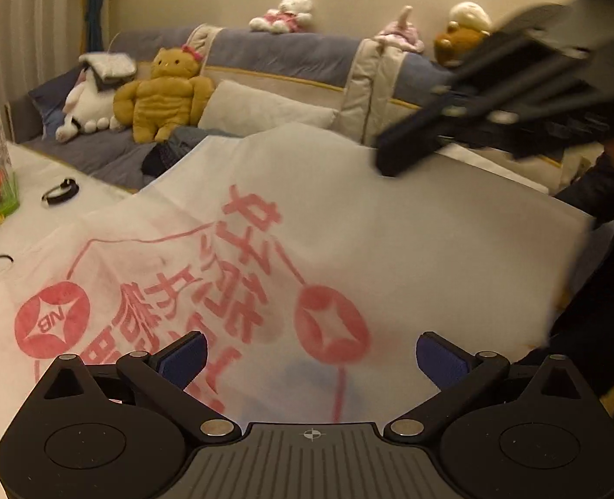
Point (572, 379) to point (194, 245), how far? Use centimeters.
30.4

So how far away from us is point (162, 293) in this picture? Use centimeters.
25.5

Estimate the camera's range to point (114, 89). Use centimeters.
127.6

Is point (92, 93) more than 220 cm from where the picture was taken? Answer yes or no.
No.

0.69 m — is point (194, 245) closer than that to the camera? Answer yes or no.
Yes.

